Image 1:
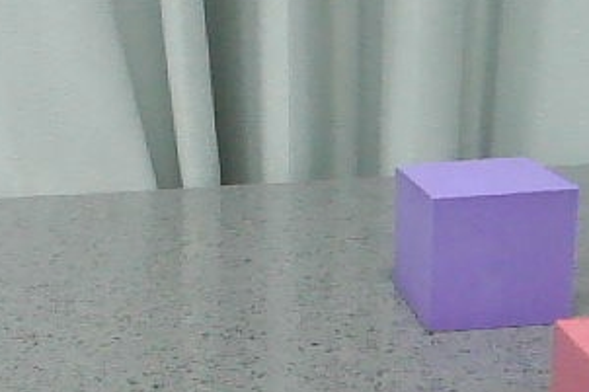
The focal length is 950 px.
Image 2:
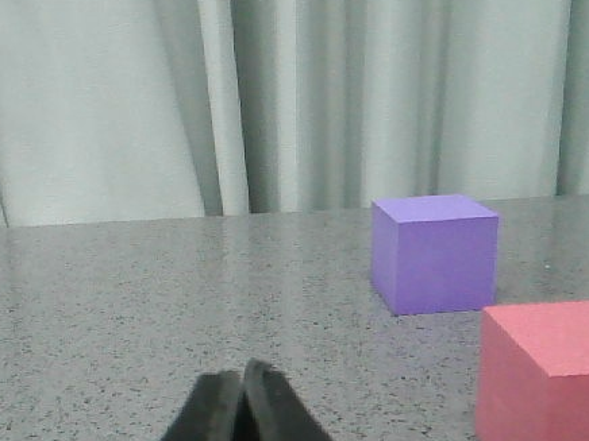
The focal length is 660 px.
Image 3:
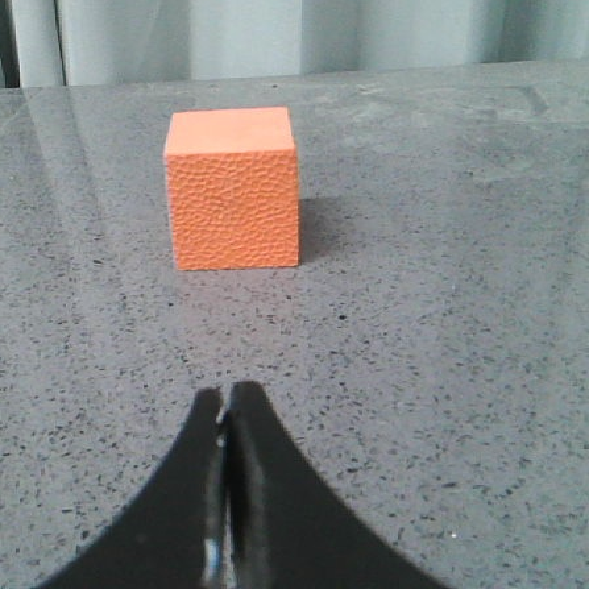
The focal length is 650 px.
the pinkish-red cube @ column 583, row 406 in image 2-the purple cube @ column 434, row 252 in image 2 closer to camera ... The pinkish-red cube.
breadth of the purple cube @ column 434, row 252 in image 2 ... 3.2 inches.
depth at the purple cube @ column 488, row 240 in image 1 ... 15.5 inches.
